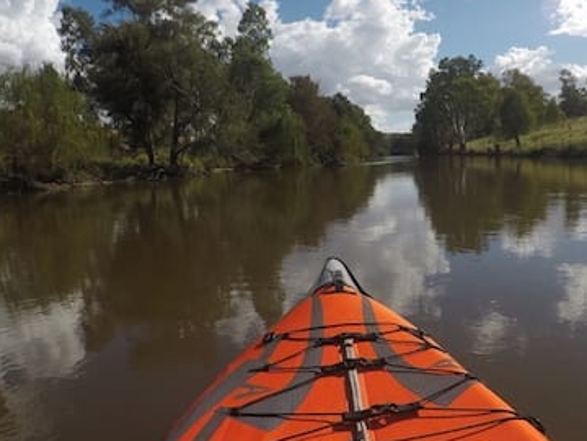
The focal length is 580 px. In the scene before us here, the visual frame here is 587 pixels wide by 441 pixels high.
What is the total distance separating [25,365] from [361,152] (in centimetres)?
5981

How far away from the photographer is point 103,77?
3505cm

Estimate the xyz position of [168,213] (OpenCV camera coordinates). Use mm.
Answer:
(-3558, -238, 17829)

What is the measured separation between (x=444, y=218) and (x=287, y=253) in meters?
5.24

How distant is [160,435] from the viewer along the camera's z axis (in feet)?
14.0

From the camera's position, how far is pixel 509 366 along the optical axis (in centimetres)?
481

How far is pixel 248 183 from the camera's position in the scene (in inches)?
1185

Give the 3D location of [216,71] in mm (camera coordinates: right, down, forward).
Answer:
(-4393, -8852, 35087)

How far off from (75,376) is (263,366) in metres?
2.43

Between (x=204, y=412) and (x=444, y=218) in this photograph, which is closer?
(x=204, y=412)

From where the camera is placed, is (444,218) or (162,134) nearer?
(444,218)

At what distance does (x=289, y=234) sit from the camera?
41.9 feet

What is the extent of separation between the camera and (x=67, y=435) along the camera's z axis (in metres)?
4.41

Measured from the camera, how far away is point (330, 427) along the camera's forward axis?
2.85 m

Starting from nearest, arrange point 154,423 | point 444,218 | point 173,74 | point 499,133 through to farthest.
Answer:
point 154,423 → point 444,218 → point 173,74 → point 499,133

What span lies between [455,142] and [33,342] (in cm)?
7399

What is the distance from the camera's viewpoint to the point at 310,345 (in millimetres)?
4106

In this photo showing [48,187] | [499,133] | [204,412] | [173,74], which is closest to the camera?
[204,412]

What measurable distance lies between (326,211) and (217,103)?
826 inches

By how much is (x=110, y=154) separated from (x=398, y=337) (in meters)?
30.9

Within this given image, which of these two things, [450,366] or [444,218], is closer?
[450,366]

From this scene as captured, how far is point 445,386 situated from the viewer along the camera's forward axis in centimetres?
317

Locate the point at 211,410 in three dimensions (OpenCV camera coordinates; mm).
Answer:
(-420, 1013, 3231)
